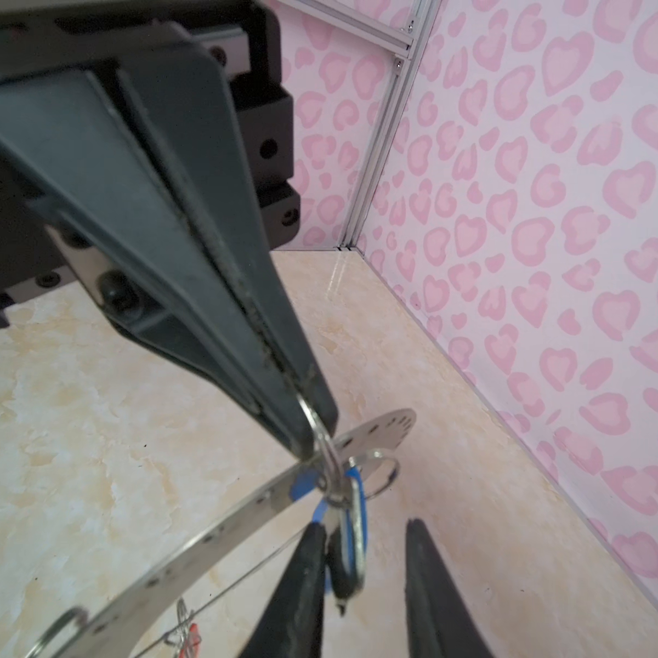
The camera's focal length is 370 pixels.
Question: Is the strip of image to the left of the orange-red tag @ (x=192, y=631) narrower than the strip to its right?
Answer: yes

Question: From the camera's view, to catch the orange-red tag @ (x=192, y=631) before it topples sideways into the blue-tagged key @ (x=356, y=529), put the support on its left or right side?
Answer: right

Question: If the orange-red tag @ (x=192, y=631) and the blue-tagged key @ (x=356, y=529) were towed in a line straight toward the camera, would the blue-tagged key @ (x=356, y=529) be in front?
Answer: yes

